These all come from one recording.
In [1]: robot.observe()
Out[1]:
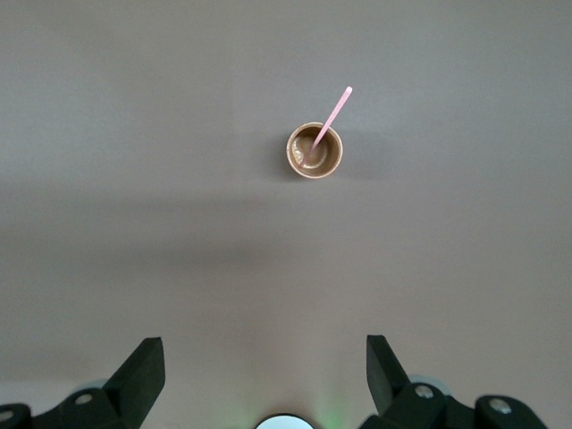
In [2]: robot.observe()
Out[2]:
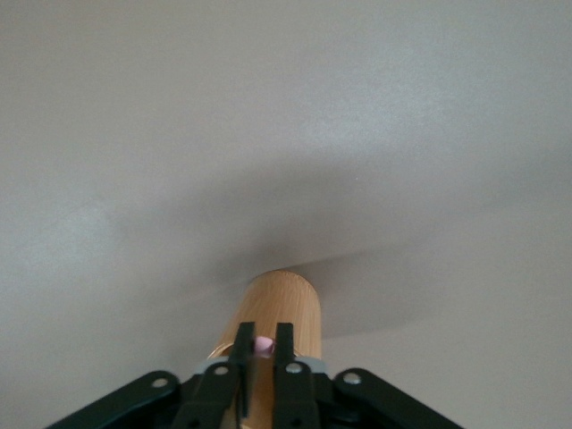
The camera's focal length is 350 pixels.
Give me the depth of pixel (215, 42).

311 mm

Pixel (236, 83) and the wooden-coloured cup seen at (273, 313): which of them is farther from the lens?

pixel (236, 83)

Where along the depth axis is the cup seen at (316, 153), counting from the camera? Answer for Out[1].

603 mm

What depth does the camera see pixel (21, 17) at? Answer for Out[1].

587 mm

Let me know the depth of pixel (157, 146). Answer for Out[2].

334 mm

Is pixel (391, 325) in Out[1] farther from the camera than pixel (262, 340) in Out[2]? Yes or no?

yes

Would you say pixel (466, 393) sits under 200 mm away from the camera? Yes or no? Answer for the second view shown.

no

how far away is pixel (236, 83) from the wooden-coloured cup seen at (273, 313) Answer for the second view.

206 mm

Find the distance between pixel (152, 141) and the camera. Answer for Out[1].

627 mm

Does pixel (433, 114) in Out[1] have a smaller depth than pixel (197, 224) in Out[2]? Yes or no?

no

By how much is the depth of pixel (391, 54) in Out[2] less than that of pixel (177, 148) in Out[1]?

329 mm

